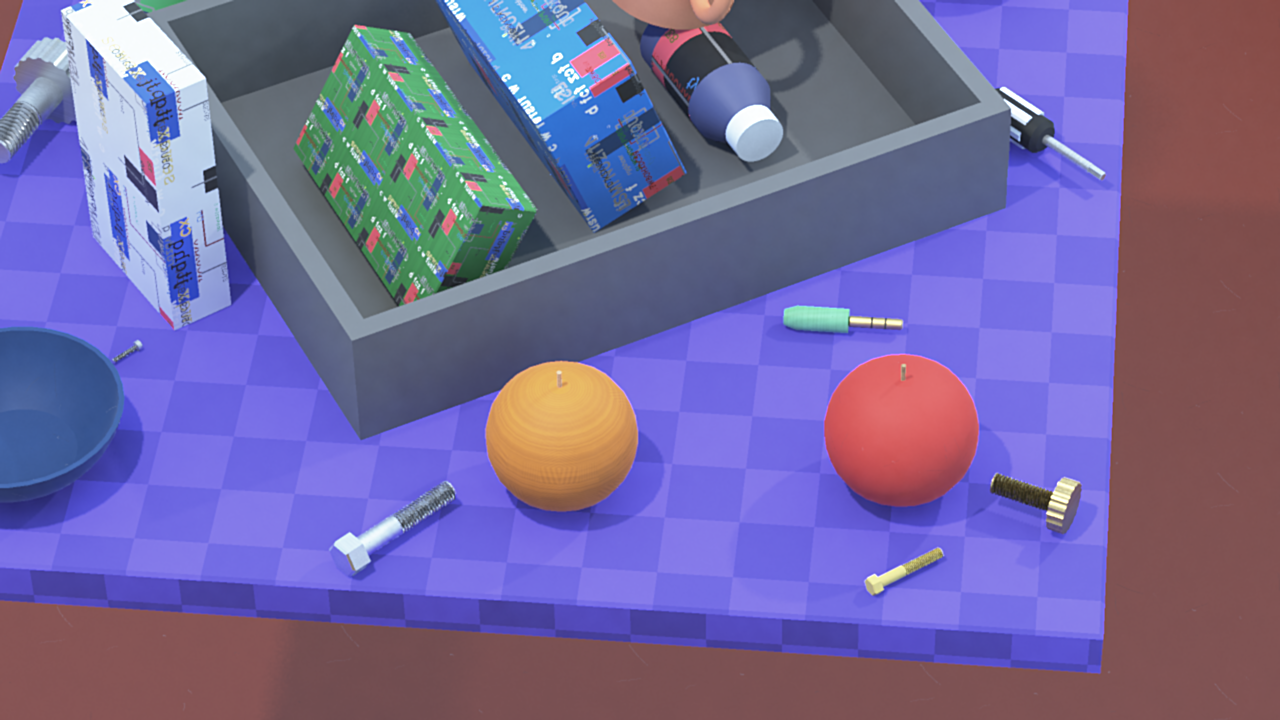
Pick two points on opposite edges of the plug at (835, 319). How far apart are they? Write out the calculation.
Actual size ≈ 6.5 cm
Edges: (784, 316), (902, 324)
Size in pixels = √((902 - 784)² + (324 - 316)²) = 118 px
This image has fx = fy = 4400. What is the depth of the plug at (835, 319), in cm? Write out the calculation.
Depth = focal length × actual size / size in pixels = 4400 × 6.5 / 118 = 242.4 cm
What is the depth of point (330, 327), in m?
2.350
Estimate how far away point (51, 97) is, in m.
2.532
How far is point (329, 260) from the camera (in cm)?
246.8
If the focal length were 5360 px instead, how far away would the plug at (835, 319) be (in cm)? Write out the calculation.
Depth = focal length × actual size / size in pixels = 5360 × 6.5 / 118 = 295.3 cm
